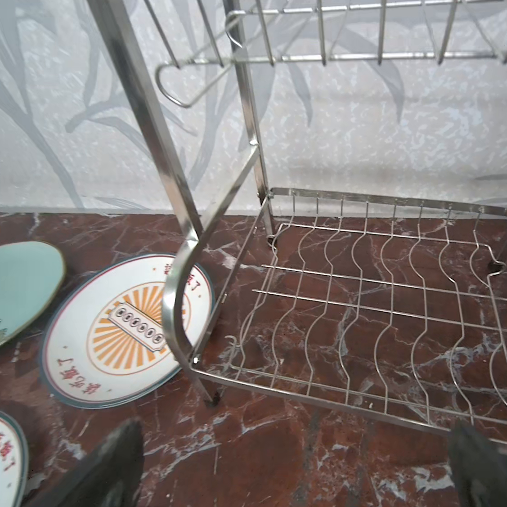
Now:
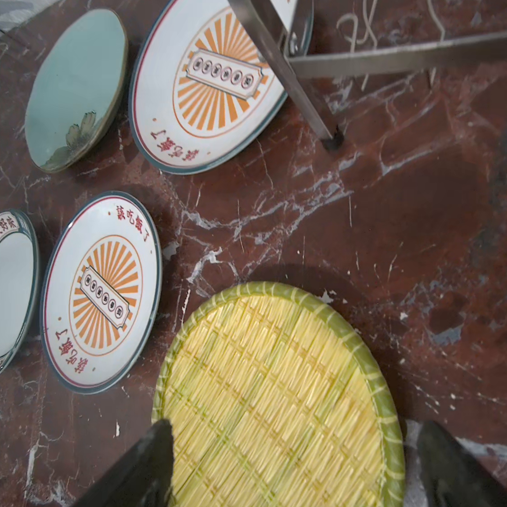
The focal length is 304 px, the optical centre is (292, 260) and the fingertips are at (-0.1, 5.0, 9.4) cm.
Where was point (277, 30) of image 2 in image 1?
[184, 343]
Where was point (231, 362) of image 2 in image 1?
out of view
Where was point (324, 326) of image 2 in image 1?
out of view
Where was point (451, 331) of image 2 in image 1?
out of view
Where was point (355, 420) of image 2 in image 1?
out of view
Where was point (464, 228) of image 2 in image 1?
[288, 484]
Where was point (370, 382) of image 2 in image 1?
out of view
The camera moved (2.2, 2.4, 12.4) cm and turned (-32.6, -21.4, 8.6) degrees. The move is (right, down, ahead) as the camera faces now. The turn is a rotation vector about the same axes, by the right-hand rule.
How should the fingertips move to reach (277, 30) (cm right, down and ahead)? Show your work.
Same point in image 1: (184, 343)
Lens distortion: small, but non-square pixels can throw off triangulation
Estimated depth: about 14.3 cm
Right of the camera: about -0.7 cm
Down from the camera: about -10.2 cm
Offset = (right, down, depth) - fingertips = (-0.7, -10.2, 14.3) - (-0.1, 5.0, 9.4) = (-0.6, -15.2, 4.9) cm
Is that point where the fingertips would close? no
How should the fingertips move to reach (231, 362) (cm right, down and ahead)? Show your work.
Same point in image 1: out of view, so can't triangulate
Estimated depth: about 22.5 cm
Right of the camera: about -4.5 cm
Down from the camera: about 7.0 cm
Offset = (right, down, depth) - fingertips = (-4.5, 7.0, 22.5) - (-0.1, 5.0, 9.4) = (-4.4, 2.0, 13.1) cm
Is that point where the fingertips would close? no
